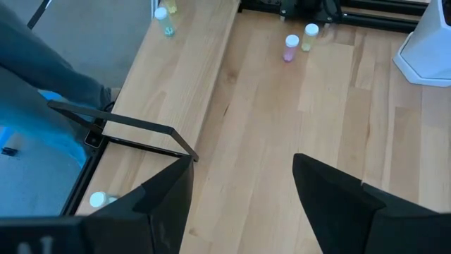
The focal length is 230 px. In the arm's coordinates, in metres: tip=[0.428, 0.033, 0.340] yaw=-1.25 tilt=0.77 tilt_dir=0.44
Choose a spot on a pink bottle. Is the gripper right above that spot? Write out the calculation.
Pink bottle: at (290, 48)
Spot straight below the gripper: (251, 207)
Error right in the image ≈ 0.096 m
Error up in the image ≈ 0.313 m
Image right, in the arm's axes = (cos(yaw), sin(yaw)) = (cos(-1.25), sin(-1.25)) = (0.315, -0.949)
Image up, in the arm's axes = (-sin(yaw), cos(yaw)) = (0.949, 0.315)
Move = error right · image right + error up · image up = 0.096 · (0.315, -0.949) + 0.313 · (0.949, 0.315) = (0.327, 0.007) m
Target = tip + move = (0.428, 0.033) + (0.327, 0.007) = (0.755, 0.040) m
Length of the move = √(0.327² + 0.007²) = 0.327 m
Lined up (within 0.02 m)? 0.327 ≥ 0.02, so no
